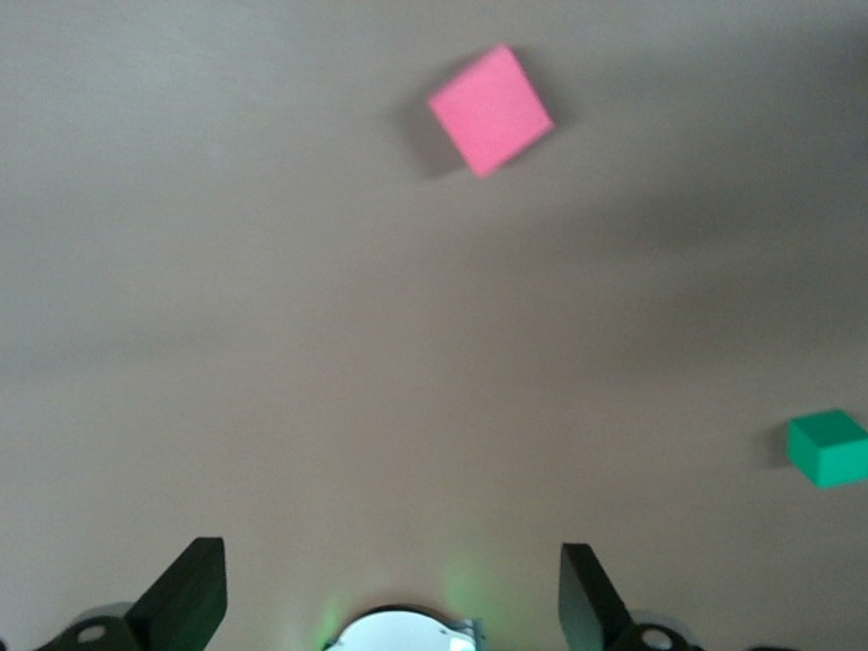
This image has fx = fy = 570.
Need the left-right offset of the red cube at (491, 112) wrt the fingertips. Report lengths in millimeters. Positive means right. 51
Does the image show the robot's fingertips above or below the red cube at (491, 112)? Below.
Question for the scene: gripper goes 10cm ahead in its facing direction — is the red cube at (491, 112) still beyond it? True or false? True.
